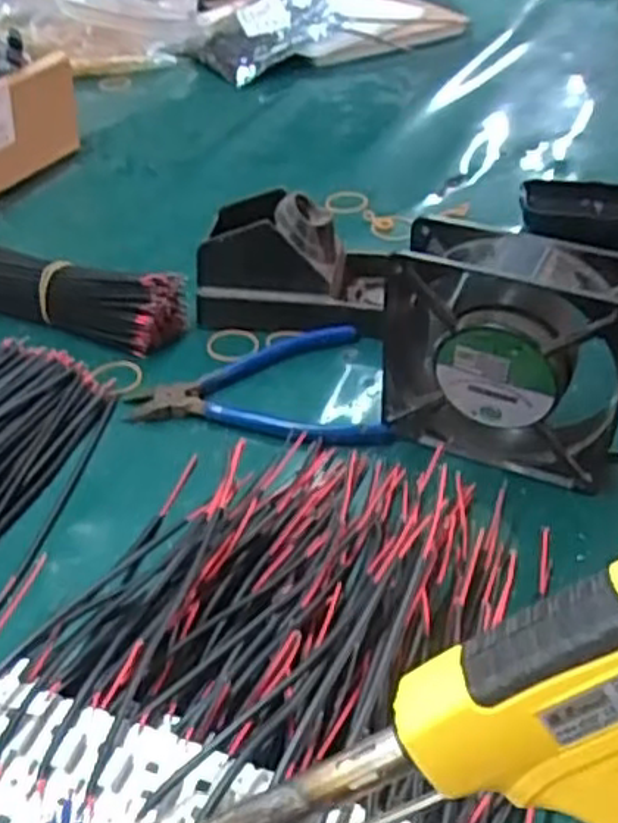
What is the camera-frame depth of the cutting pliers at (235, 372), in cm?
51.5
